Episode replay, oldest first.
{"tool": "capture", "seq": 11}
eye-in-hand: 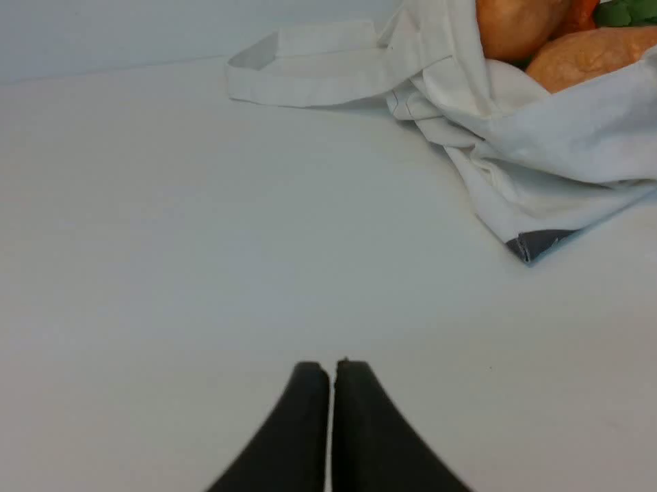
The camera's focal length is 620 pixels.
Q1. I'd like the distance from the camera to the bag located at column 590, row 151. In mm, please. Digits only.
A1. 322

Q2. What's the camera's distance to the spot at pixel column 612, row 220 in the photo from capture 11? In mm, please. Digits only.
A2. 343

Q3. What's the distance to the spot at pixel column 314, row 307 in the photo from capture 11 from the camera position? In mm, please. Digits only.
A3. 309

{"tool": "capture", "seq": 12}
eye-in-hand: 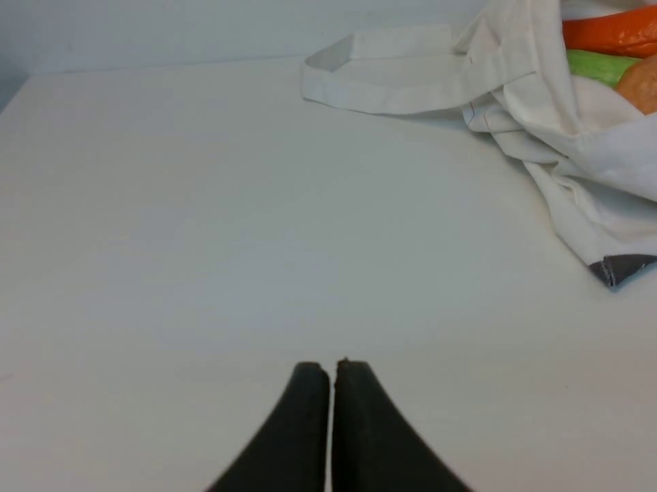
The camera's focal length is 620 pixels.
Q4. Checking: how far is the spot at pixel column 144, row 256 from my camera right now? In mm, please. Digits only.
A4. 353

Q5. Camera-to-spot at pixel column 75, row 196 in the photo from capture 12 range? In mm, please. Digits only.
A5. 402

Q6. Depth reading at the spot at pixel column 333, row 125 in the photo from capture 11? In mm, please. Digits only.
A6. 440

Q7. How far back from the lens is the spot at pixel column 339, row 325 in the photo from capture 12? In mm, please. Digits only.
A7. 303

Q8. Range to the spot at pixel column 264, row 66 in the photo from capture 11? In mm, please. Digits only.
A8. 512

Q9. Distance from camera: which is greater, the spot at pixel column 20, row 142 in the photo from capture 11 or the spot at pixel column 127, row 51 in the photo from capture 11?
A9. spot at pixel column 127, row 51 in the photo from capture 11

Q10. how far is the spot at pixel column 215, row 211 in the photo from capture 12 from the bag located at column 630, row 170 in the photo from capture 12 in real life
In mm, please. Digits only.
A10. 231

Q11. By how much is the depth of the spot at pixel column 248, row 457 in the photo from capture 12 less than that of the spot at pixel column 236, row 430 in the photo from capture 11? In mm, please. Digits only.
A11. 178

